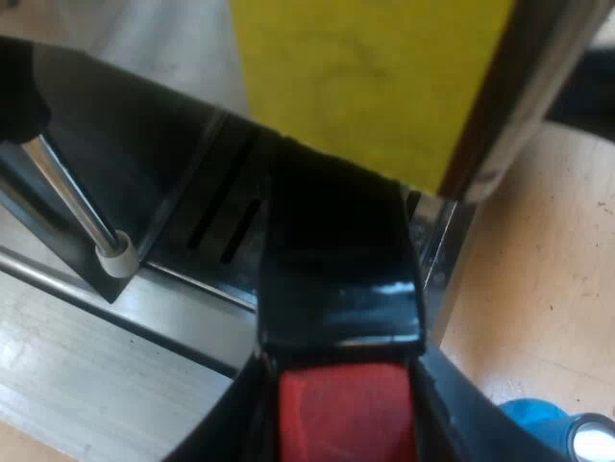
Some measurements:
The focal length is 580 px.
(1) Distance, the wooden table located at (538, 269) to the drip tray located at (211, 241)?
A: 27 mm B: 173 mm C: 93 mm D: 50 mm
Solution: B
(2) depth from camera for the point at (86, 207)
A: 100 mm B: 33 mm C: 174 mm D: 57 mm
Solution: C
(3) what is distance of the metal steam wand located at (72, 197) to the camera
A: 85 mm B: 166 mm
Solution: B
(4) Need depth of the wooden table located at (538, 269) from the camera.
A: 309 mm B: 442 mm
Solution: A
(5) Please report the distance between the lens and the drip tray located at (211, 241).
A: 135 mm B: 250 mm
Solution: B
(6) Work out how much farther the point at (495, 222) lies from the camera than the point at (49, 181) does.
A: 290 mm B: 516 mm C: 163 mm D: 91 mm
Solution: C
